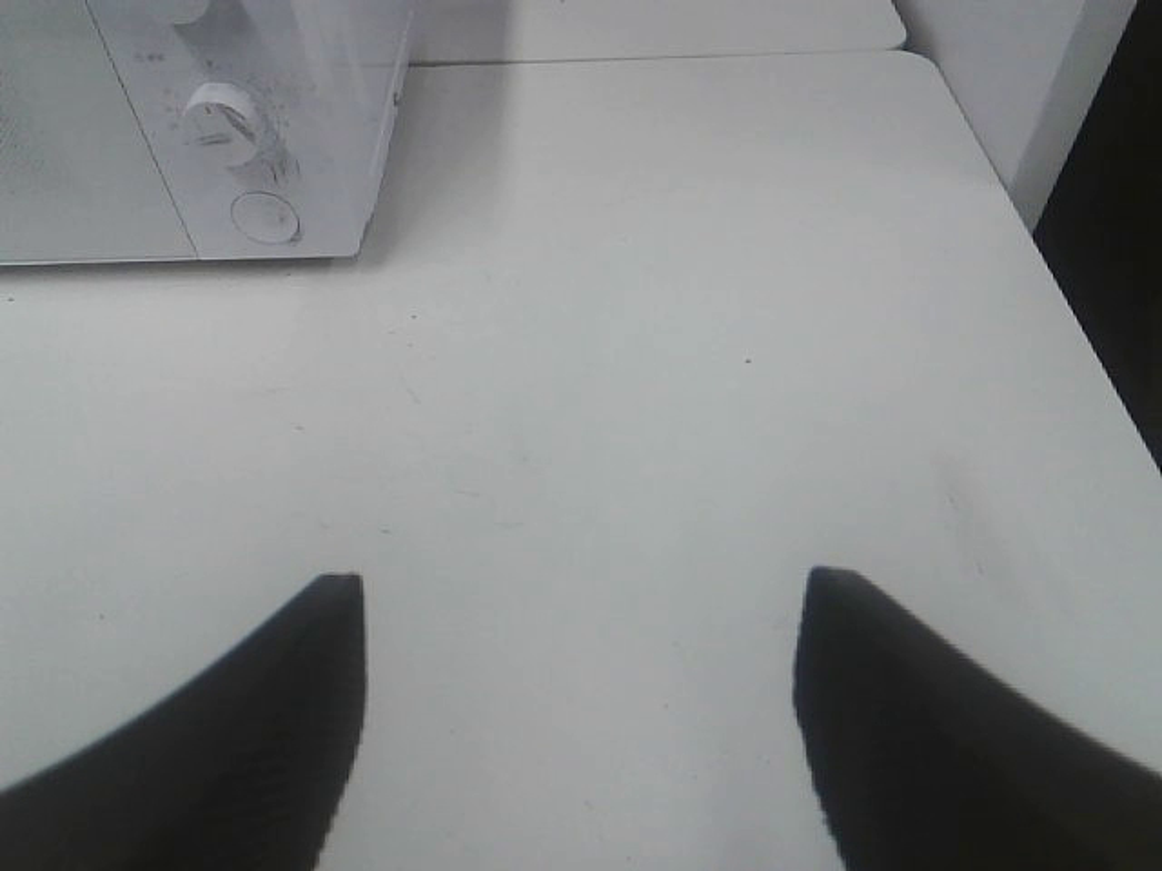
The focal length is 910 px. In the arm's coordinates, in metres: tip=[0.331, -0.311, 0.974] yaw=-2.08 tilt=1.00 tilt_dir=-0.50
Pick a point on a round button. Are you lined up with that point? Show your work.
Round button: pixel (264, 216)
Where the gripper would land if lowered vertically: below the image
Gap right in the image ≈ -0.169 m
Gap up in the image ≈ 0.335 m
Image right, in the arm's axes = (cos(yaw), sin(yaw)) = (cos(-2.08), sin(-2.08)) = (-0.487, -0.873)
Image up, in the arm's axes = (-sin(yaw), cos(yaw)) = (0.873, -0.487)
Move = gap right × image right + gap up × image up = -0.169 × (-0.487, -0.873) + 0.335 × (0.873, -0.487) = (0.375, -0.016) m
New position = tip + move = (0.331, -0.311) + (0.375, -0.016) = (0.706, -0.327) m
Distance to move = √(0.375² + (-0.016)²) = 0.375 m
Lined up (within 0.02 m)? 0.375 ≥ 0.02, so no
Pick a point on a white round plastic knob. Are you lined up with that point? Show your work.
White round plastic knob: pixel (227, 127)
Where the gripper would land if lowered vertically: below the image
Gap right in the image ≈ -0.166 m
Gap up in the image ≈ 0.324 m
Image right, in the arm's axes = (cos(yaw), sin(yaw)) = (cos(-2.08), sin(-2.08)) = (-0.487, -0.873)
Image up, in the arm's axes = (-sin(yaw), cos(yaw)) = (0.873, -0.487)
Move = gap right × image right + gap up × image up = -0.166 × (-0.487, -0.873) + 0.324 × (0.873, -0.487) = (0.364, -0.013) m
New position = tip + move = (0.331, -0.311) + (0.364, -0.013) = (0.695, -0.324) m
Distance to move = √(0.364² + (-0.013)²) = 0.364 m
Lined up (within 0.02 m)? 0.364 ≥ 0.02, so no
